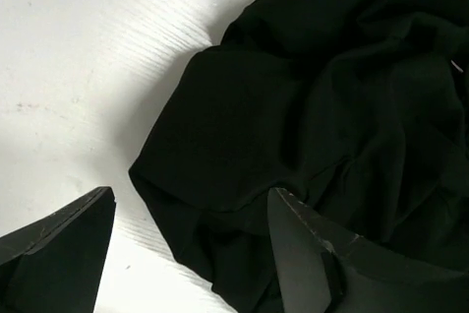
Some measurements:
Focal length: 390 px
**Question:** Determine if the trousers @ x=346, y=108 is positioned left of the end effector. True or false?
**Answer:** false

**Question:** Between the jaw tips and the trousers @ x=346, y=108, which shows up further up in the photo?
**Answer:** the trousers @ x=346, y=108

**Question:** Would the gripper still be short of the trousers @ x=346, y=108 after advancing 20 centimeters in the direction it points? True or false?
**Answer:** false

